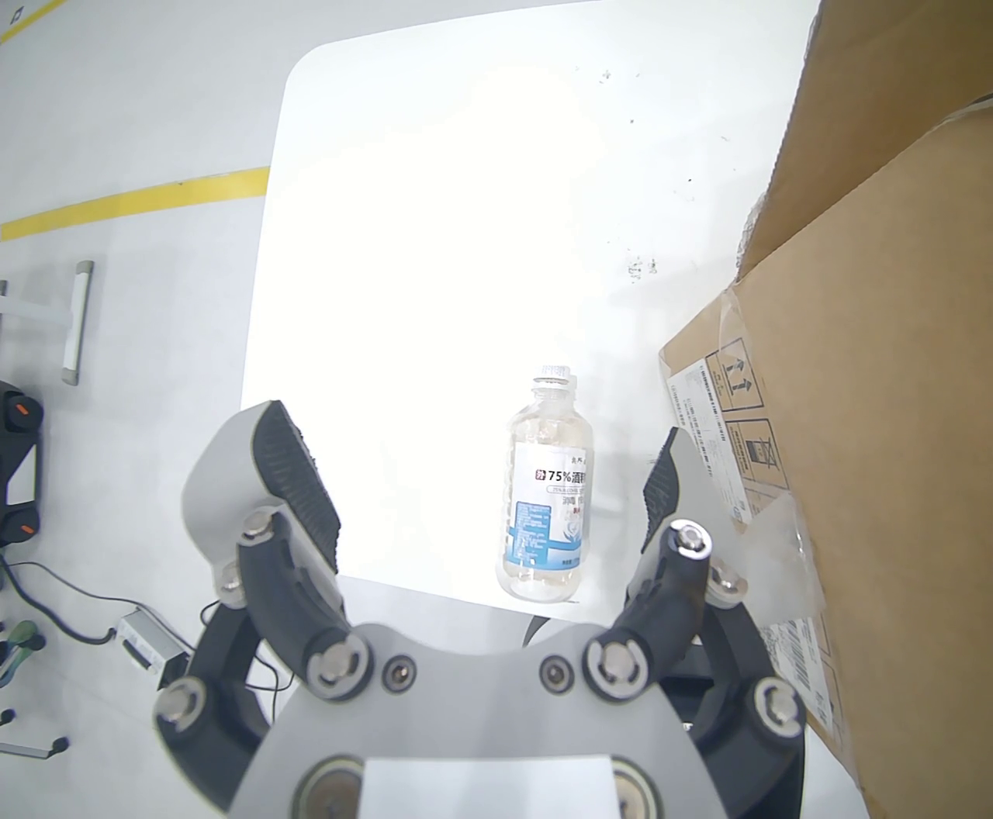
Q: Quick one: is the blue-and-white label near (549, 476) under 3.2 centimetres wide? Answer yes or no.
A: No
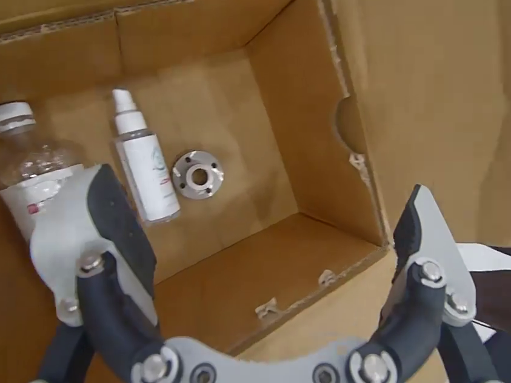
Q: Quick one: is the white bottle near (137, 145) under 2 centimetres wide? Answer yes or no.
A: No
